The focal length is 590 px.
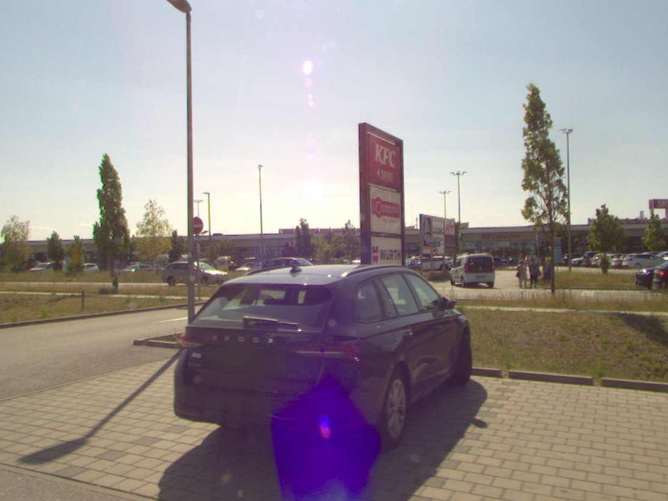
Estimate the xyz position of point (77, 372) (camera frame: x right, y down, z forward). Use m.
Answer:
(-3.56, 1.62, 7.95)

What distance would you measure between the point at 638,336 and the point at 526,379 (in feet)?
23.3

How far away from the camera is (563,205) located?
19127mm

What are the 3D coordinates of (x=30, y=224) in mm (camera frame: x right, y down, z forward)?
(-33250, -2731, 63040)

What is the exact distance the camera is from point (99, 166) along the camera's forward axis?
2930cm

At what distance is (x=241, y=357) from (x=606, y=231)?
4377 centimetres

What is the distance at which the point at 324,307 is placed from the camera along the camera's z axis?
4333 mm

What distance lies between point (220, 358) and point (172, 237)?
53196mm

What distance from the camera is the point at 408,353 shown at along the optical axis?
496 cm

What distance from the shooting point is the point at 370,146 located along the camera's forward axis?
45.4 ft

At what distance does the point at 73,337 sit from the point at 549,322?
35.5 feet

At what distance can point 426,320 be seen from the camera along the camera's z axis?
18.3 ft

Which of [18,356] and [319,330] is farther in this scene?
[18,356]

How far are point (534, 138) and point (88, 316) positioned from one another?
1489 cm

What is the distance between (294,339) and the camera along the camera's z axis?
408cm

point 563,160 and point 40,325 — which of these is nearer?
point 40,325

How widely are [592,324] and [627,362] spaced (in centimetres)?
191

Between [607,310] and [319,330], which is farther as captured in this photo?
[607,310]

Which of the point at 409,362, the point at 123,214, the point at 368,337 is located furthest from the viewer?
the point at 123,214

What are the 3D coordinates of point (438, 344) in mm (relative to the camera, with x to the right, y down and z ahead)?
(1071, 921, 5999)

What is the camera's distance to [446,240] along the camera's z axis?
47719 mm

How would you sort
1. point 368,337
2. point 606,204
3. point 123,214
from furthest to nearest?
point 606,204 → point 123,214 → point 368,337

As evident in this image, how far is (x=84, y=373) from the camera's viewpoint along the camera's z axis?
26.0 feet
